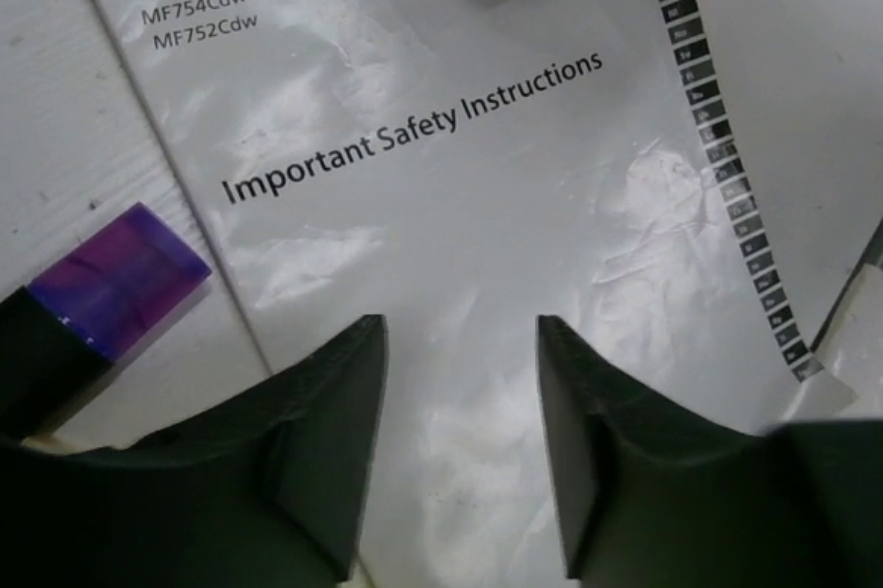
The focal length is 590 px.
Prompt: Would a person facing the camera see the translucent purple block near 120,277 to the left of the Canon safety booklet near 445,194?
Response: no

Prompt: A crop window is centered on the Canon safety booklet near 445,194. To re-center it on the translucent purple block near 120,277, which way should it slide, right or left?
Response: left

